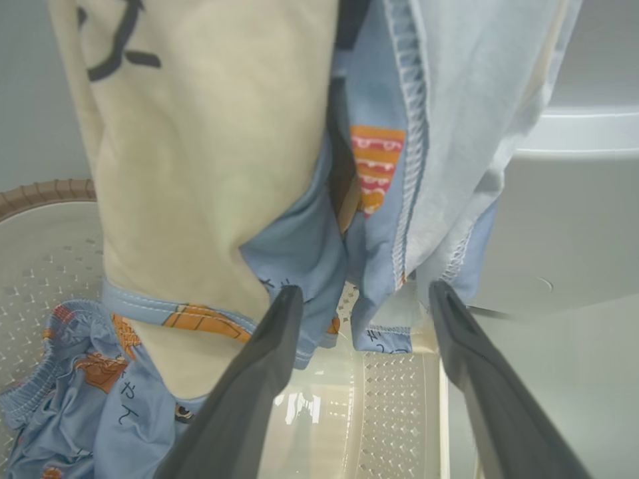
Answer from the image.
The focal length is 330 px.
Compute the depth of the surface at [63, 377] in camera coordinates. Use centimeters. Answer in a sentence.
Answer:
The scene depth at the surface at [63, 377] is 24.4 cm.
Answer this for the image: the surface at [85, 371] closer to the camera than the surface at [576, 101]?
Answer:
No.
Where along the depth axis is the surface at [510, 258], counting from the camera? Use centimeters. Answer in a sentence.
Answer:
The distance between the lens and the surface at [510, 258] is 23.6 cm.
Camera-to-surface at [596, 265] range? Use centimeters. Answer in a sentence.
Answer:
The surface at [596, 265] lies at roughly 21.5 cm from the camera.
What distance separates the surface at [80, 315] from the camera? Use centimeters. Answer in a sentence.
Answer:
The distance from the camera to the surface at [80, 315] is 26.2 cm.
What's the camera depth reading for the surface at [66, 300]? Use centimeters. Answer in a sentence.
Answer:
The surface at [66, 300] lies at roughly 25.9 cm from the camera.
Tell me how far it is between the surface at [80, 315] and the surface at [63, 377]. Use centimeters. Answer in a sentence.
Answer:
The straight-line distance between the surface at [80, 315] and the surface at [63, 377] is 4.5 cm.
